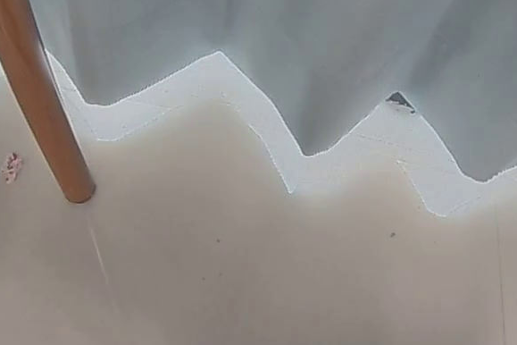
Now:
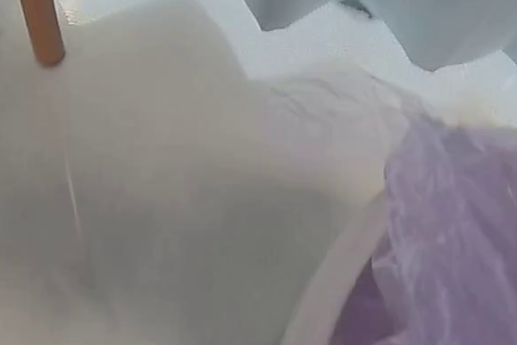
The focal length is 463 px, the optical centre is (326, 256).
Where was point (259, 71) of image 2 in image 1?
[302, 187]
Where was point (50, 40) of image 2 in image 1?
[74, 172]
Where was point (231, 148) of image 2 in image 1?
[279, 285]
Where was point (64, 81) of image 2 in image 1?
[97, 215]
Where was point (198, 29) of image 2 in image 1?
[235, 142]
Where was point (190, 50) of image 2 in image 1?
[228, 170]
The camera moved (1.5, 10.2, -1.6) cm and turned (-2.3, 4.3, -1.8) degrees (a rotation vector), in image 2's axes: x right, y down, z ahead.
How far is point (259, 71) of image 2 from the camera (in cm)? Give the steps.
Same point in image 1: (302, 187)
Lens distortion: too large to triangulate
Estimated depth ≈ 43.4 cm
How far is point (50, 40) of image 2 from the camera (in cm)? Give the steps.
Same point in image 1: (74, 172)
Lens distortion: too large to triangulate
Estimated depth ≈ 33.9 cm
